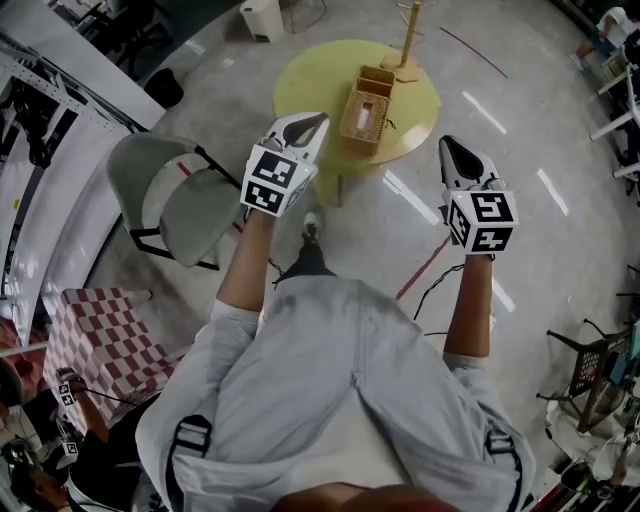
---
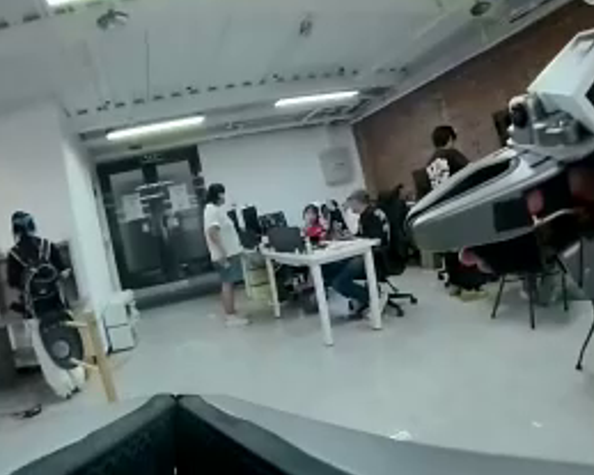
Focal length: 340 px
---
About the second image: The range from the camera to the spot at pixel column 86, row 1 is 1.8 m.
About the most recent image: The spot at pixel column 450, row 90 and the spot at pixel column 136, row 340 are 5.2 m apart.
